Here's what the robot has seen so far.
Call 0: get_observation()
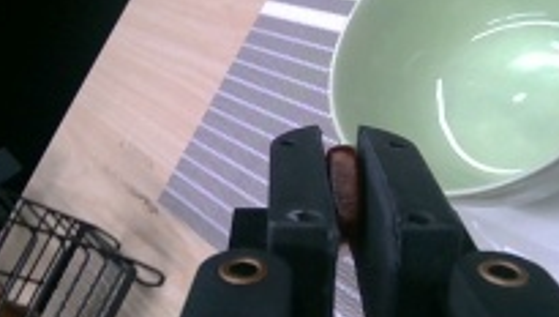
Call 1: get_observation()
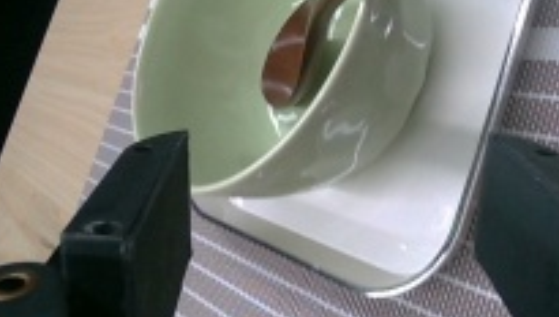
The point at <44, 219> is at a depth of 0.44 metres.
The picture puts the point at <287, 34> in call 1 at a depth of 0.25 metres.
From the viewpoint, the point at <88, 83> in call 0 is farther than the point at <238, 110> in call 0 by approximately 0.16 metres.
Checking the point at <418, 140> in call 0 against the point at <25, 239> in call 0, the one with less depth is the point at <418, 140> in call 0.
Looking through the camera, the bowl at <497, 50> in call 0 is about 0.27 metres away.
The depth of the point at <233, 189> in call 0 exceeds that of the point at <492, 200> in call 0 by 0.17 metres.
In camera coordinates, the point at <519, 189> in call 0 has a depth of 0.20 metres.
